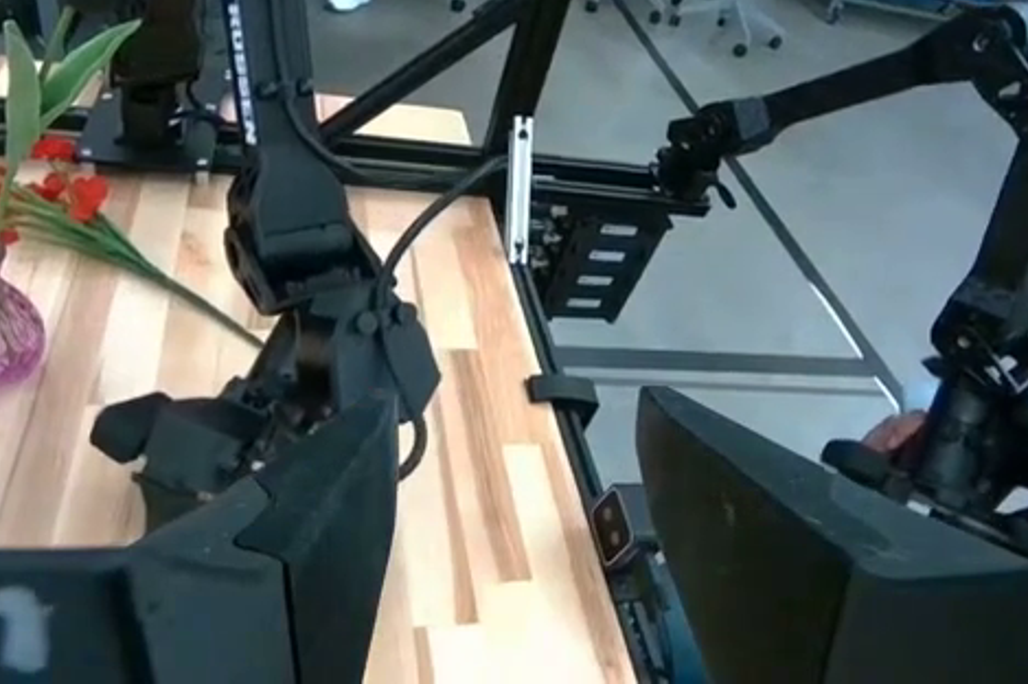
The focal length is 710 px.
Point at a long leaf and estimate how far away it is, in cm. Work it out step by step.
Pixel: (84, 62)
Edge pixels: (42, 111), (116, 25)
Size in pixels = √((116 - 42)² + (111 - 25)²) = 113 px
Physical size ≈ 6.3 cm
Distance from the camera = focal length × physical size / size in pixels = 710 × 6.3 / 113 = 39.6 cm
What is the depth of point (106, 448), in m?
0.425
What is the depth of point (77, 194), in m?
0.618
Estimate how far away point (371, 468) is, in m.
0.083
